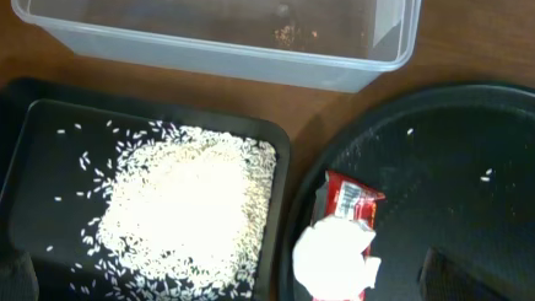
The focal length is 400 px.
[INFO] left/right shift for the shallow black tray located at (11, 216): 20.7 cm left.
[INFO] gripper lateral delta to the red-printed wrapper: 9.5 cm right.
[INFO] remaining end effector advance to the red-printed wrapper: 19.8 cm.
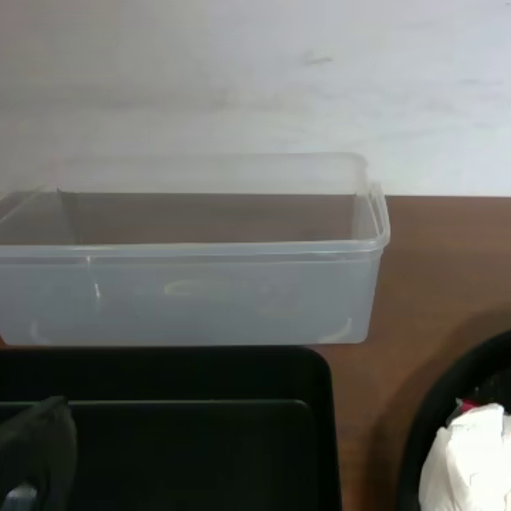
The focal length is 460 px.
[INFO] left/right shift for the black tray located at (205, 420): 6.2 cm left.
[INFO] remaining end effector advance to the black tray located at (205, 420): 14.9 cm.
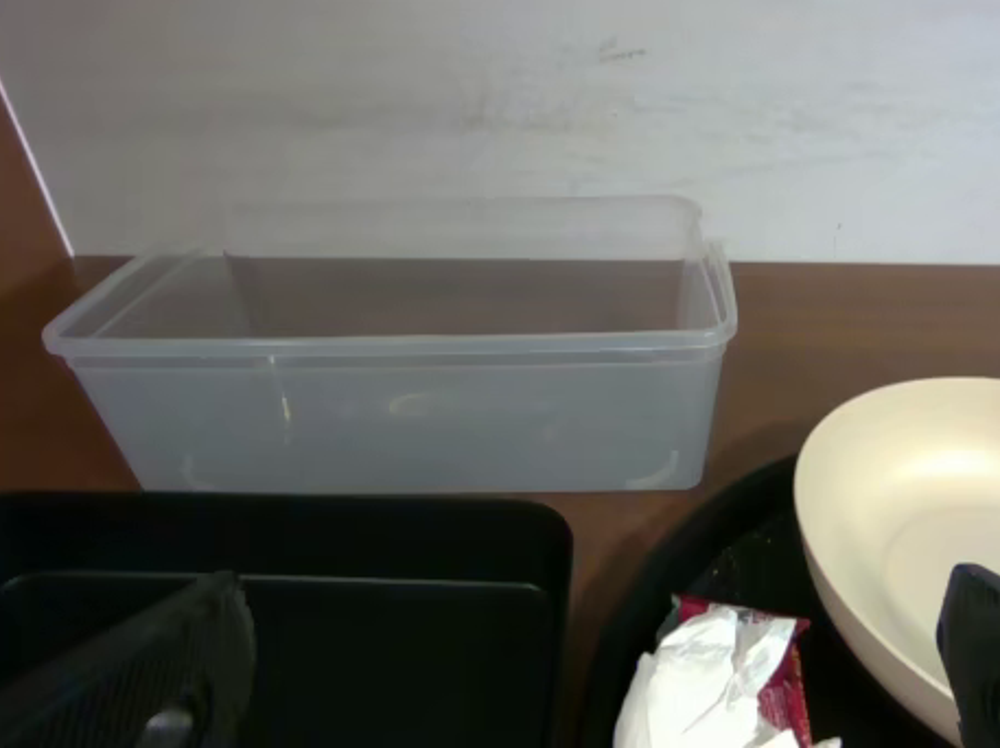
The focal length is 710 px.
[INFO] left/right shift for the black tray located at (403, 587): 8.5 cm left.
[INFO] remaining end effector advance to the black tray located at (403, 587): 16.1 cm.
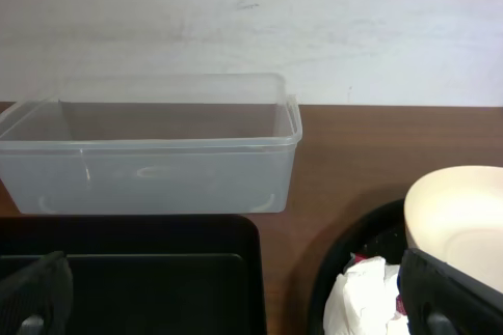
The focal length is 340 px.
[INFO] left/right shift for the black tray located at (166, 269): 6.2 cm left.
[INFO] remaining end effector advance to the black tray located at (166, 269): 14.9 cm.
